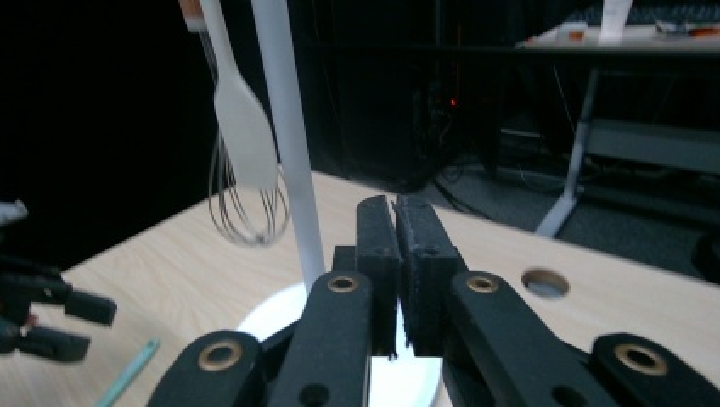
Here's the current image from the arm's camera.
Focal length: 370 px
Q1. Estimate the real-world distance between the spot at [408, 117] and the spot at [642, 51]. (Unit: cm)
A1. 95.8 centimetres

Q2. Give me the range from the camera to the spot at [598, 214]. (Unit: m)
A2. 1.543 metres

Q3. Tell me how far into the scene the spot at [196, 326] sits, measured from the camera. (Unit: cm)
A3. 41.1 centimetres

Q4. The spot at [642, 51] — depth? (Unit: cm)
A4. 81.5 centimetres

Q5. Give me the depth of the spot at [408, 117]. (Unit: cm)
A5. 168.1 centimetres

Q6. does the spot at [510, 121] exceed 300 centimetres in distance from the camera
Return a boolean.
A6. false

